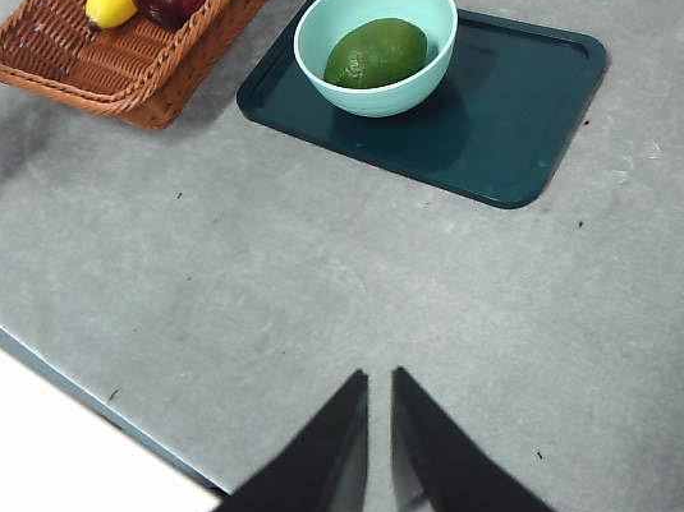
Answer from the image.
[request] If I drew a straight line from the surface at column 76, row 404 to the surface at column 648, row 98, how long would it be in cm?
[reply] 45.0
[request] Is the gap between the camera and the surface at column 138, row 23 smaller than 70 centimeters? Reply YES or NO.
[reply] YES
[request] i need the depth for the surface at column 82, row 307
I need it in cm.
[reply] 43.5
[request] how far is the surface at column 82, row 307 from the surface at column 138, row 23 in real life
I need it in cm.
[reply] 28.8
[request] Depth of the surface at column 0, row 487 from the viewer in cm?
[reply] 38.5
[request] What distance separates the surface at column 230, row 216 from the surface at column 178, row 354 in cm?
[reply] 11.0
